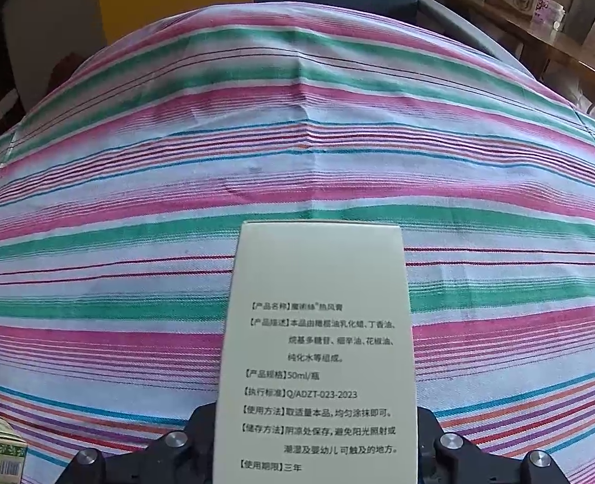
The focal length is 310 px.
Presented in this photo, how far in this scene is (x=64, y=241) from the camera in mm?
166

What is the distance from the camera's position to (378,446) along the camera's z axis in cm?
6.1

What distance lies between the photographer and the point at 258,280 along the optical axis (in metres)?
0.087

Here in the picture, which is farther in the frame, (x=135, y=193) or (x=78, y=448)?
(x=135, y=193)

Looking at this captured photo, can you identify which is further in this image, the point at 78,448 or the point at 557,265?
the point at 557,265

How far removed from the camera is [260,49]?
0.221 m

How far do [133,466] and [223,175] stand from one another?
15.8 centimetres

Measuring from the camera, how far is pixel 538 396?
0.338ft

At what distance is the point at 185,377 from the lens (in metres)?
0.120

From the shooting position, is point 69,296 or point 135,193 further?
point 135,193

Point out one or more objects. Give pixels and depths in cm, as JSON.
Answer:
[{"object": "pale box", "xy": [318, 390], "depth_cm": 6.9}]

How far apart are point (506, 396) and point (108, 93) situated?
0.369 meters

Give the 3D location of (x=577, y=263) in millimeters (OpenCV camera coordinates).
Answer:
(179, 3, 142)

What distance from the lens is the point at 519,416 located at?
0.326 feet

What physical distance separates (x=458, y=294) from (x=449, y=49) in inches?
10.44

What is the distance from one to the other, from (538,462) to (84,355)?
0.191 m

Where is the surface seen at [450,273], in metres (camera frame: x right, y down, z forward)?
(0.075, 0.013, 0.141)

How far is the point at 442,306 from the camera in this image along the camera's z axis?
132 mm
